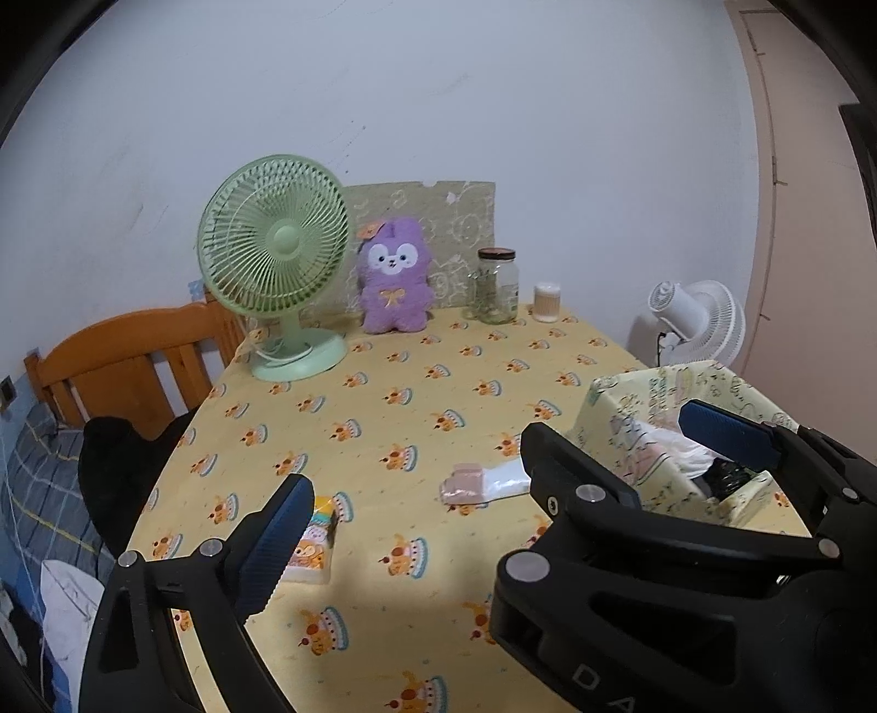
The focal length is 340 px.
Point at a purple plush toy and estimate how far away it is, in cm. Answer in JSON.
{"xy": [392, 277], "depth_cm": 58.1}
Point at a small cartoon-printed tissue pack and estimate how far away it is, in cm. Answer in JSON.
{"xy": [315, 543], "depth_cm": 22.0}
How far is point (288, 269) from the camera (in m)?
0.375
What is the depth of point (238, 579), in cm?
6.1
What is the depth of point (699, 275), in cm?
82.1
